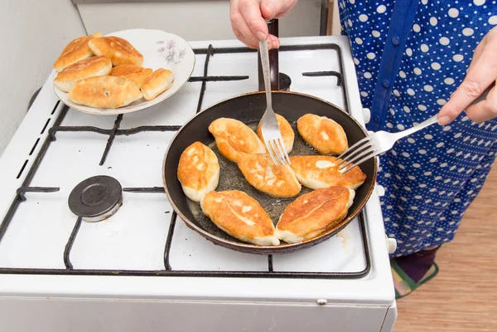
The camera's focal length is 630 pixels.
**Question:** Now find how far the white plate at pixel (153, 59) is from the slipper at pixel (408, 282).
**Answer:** Roughly 70.1 cm.

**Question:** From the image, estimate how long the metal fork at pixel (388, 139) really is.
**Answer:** 21.3 cm.

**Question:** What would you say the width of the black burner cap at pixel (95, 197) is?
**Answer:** Best guess: 7.1 cm.

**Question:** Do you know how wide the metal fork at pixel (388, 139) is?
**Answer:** I'd put it at 2.2 cm.

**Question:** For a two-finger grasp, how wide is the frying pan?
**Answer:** Looks like 27.4 cm.

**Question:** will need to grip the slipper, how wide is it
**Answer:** That'd be about 9.2 cm.

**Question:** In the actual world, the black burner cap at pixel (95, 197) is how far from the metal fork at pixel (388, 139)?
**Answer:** roughly 37.3 cm

